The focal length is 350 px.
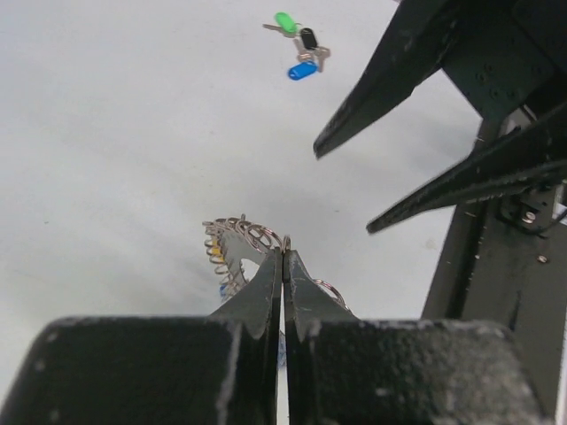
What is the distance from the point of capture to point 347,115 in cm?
15.7

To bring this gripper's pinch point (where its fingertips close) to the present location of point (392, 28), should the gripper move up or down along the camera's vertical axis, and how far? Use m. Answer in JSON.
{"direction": "up", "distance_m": 0.091}

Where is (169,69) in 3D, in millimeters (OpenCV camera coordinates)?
(-163, -204, 481)

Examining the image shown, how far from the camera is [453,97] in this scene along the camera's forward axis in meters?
0.533

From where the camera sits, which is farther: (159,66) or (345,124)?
(159,66)

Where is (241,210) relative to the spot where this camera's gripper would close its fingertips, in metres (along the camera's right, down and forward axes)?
(-0.051, -0.024, 0.259)

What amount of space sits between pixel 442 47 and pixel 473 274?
335mm

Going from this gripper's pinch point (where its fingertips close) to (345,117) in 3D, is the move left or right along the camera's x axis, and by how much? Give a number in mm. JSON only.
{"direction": "right", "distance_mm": 28}

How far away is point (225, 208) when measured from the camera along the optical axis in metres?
0.406

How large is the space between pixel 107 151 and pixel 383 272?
35.8cm

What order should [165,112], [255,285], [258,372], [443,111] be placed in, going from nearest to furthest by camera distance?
[258,372] < [255,285] < [165,112] < [443,111]

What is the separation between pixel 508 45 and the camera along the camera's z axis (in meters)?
0.141

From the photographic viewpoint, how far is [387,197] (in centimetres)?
44.2

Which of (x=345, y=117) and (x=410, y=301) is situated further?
(x=410, y=301)

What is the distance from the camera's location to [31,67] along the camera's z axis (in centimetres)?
45.1

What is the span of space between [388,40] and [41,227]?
0.392 meters

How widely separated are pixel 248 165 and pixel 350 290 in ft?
0.641

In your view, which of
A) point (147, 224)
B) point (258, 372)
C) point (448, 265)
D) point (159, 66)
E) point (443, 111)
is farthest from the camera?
point (443, 111)

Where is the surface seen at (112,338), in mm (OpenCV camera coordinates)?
(-17, 12, 34)

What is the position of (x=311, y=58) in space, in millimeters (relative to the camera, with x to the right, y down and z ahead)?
(38, -237, 523)

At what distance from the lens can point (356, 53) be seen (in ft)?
1.781

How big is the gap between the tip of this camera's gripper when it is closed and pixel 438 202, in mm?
72

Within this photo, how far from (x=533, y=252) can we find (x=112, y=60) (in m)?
0.614

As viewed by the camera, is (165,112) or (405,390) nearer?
(405,390)

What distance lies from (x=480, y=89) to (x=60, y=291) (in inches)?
15.51

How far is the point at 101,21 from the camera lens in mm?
500

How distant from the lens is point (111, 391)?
0.100 feet
